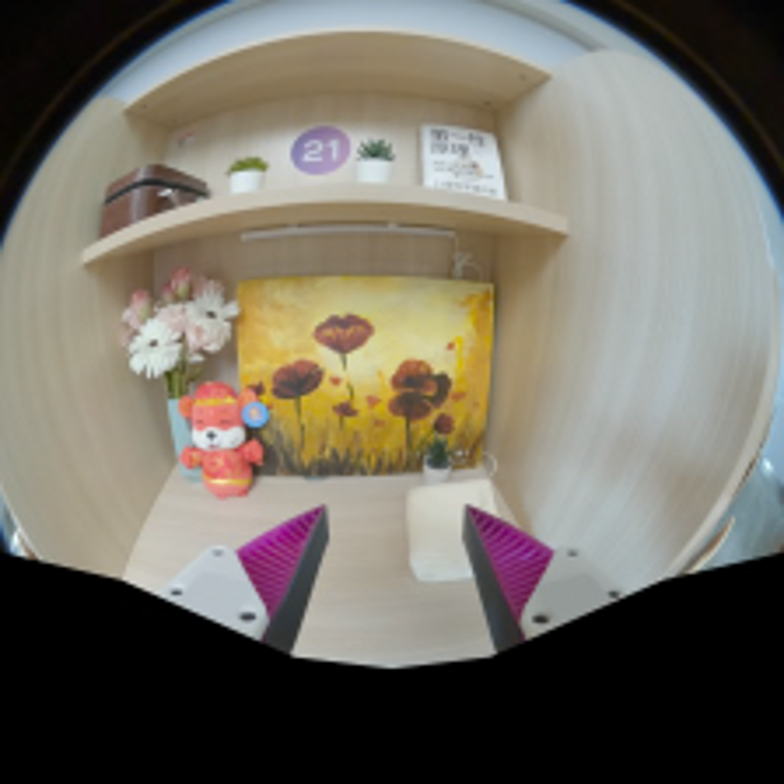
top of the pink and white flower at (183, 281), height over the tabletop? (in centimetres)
It reaches 42.5 cm.
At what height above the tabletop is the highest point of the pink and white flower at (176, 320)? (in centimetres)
Its top is 36.6 cm up.
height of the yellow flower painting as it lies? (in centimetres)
I'd say 37.5 cm.
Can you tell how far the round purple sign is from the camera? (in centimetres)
Looks like 42.7 cm.
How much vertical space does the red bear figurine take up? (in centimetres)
Its top is 20.5 cm up.
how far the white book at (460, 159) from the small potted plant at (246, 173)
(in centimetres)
They're about 36.1 cm apart.
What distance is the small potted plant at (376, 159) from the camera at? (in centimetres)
Roughly 31.5 cm.
